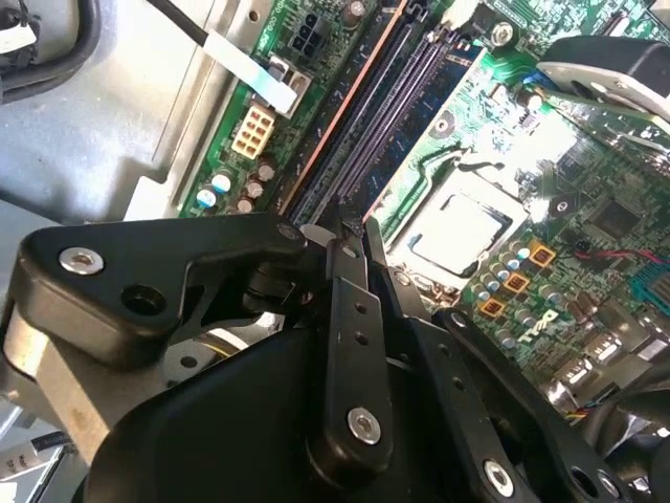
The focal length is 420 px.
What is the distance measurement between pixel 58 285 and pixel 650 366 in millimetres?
230

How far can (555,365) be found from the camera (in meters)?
0.253

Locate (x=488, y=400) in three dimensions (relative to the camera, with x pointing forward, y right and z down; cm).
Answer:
(9.8, 3.7, 3.6)

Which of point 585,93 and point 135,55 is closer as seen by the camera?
point 585,93

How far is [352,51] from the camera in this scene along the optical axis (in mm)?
154

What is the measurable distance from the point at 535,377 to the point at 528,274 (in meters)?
0.082

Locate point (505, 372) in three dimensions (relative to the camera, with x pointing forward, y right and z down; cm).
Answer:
(10.2, 4.2, 3.0)

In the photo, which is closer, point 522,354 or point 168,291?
point 168,291

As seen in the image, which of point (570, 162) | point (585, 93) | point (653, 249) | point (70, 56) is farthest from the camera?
point (653, 249)

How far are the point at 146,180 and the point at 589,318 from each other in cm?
24.7

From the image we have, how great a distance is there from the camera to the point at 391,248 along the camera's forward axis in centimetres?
20.0

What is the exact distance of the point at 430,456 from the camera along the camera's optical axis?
0.072 metres

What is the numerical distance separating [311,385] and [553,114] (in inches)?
6.39

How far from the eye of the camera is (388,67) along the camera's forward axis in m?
0.156

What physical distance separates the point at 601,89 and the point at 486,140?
0.193 ft

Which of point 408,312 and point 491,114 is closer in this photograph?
point 408,312

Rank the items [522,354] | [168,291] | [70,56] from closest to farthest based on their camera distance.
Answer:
[168,291], [70,56], [522,354]

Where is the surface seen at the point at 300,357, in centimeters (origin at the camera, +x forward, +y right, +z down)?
(8.1, -0.6, 2.1)

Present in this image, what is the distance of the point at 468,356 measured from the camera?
0.347ft

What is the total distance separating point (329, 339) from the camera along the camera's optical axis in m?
0.079

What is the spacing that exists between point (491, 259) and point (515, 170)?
4.5cm

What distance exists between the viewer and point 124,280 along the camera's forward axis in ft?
0.232

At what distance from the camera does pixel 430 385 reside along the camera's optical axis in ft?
0.266
